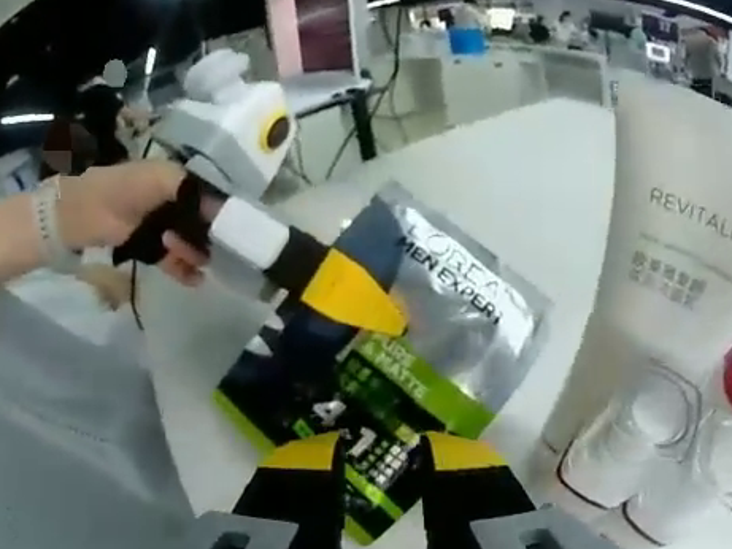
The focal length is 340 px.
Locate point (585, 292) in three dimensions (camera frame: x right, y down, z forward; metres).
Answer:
(0.181, 0.014, 0.237)

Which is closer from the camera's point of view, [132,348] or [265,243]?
[265,243]

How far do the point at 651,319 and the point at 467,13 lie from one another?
446.7 cm

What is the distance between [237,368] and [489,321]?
13.1 centimetres

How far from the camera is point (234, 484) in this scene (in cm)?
17.2

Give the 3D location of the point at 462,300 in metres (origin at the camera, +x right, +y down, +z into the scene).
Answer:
(0.047, 0.013, 0.159)

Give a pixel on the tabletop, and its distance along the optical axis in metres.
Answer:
(518, 208), 0.350 metres

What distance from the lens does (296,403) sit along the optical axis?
0.153 meters

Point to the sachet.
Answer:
(391, 367)

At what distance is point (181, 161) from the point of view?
15.4 cm

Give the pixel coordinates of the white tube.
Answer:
(685,287)

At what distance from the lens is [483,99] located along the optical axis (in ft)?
7.372

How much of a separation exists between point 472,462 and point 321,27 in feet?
1.953

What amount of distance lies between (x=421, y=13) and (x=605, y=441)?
4961 millimetres

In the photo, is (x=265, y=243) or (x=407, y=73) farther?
(x=407, y=73)

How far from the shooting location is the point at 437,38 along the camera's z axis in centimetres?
244.1

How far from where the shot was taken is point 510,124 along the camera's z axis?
60.6 centimetres

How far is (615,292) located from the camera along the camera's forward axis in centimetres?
7.5

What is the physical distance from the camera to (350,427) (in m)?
0.145
